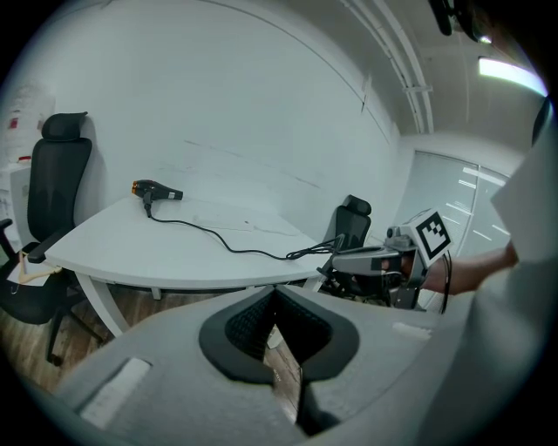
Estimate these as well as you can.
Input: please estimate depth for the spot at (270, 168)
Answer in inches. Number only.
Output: 32.3
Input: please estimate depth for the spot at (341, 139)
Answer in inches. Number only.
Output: 40.0
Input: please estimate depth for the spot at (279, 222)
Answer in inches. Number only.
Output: 31.4
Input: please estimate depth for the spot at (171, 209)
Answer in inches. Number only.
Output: 17.7
